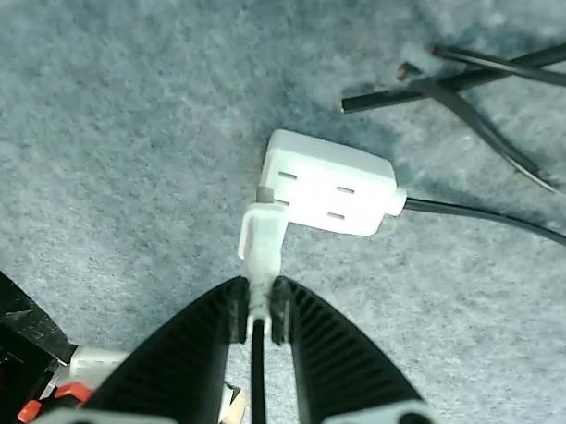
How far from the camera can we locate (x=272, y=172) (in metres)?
0.149

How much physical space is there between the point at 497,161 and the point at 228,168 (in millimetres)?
104

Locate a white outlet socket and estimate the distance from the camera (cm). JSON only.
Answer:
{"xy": [333, 184], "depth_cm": 14.9}

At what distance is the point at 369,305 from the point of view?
8.26 inches

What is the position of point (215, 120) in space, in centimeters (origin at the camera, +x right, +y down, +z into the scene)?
(-2.6, -3.5, 16.1)

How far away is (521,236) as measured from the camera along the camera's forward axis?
17.4cm

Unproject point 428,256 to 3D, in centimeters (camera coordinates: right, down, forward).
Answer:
(6.5, 2.0, 18.6)

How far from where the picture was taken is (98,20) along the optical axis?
0.145 m

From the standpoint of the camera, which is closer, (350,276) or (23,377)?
(350,276)

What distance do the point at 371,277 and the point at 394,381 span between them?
115 millimetres

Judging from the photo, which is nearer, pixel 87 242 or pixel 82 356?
pixel 87 242

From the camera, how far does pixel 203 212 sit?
189 mm

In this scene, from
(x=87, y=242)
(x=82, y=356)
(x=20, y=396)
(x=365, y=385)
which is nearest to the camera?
(x=365, y=385)

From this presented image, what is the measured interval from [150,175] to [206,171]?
2.6cm

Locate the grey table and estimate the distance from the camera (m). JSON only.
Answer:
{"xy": [125, 128], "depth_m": 0.169}

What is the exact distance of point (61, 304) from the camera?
0.236 metres

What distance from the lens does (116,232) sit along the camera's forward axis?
203mm

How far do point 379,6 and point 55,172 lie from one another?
0.149m

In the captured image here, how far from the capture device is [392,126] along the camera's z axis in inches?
6.02
